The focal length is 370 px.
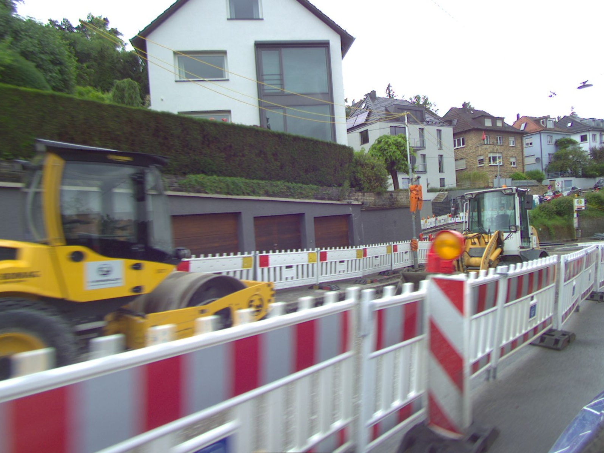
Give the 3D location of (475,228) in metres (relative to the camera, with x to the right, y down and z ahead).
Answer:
(4.67, 0.06, 10.14)

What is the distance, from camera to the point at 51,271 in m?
3.87

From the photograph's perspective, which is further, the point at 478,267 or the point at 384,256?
the point at 384,256

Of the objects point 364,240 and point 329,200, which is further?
point 364,240

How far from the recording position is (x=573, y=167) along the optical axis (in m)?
58.7

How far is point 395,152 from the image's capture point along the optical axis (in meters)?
17.3

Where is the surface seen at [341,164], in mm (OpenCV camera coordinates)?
(1553, -2356, 14877)

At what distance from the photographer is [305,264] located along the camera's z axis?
10371 mm

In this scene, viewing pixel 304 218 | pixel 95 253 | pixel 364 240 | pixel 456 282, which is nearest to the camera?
pixel 95 253

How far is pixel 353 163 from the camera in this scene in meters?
15.5

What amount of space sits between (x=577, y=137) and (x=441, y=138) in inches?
1210

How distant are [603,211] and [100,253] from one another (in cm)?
4672

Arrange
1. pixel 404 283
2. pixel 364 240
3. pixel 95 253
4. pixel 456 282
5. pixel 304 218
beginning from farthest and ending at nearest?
1. pixel 364 240
2. pixel 304 218
3. pixel 404 283
4. pixel 456 282
5. pixel 95 253

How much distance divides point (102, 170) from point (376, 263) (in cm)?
967

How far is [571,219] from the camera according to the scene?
34.4 metres

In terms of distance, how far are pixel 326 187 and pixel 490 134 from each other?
49.2 metres

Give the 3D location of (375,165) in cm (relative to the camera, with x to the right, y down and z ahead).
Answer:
(314, -251, 1594)

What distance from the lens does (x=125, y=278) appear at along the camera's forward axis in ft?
14.6

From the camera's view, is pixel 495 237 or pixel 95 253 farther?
pixel 495 237

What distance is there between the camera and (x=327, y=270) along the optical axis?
1102cm

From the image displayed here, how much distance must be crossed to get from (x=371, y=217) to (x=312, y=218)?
11.6 feet

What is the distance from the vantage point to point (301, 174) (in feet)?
43.2

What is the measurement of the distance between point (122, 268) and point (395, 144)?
15.2 m
